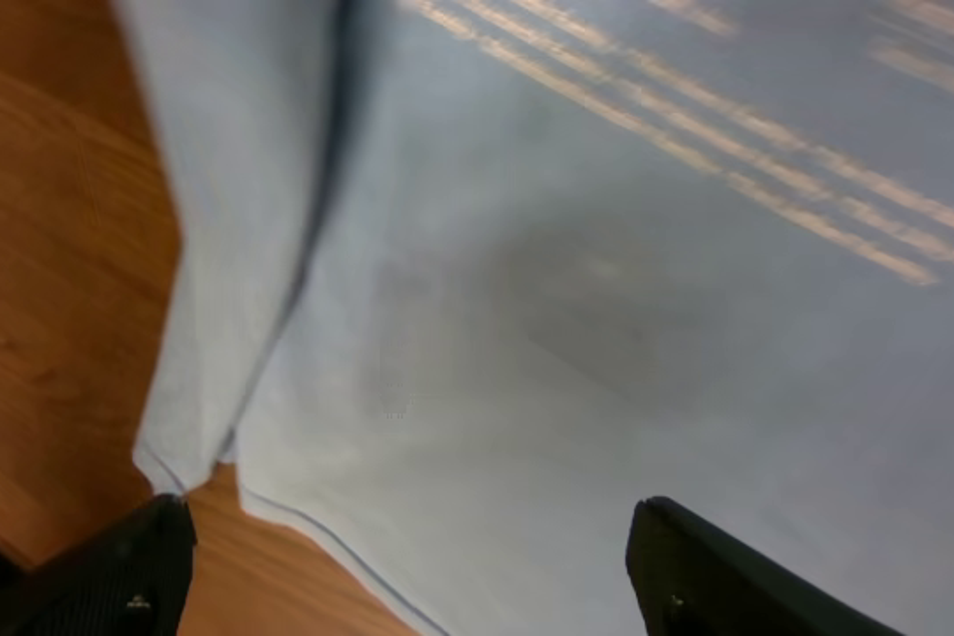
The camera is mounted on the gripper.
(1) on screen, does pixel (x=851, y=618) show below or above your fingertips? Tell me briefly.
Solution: Pixel (x=851, y=618) appears below the fingertips in the 2D image.
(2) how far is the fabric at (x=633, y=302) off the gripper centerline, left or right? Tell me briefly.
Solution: About 3.1 inches right.
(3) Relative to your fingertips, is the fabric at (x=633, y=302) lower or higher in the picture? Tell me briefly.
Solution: In the picture, the fabric at (x=633, y=302) appears higher than the fingertips.
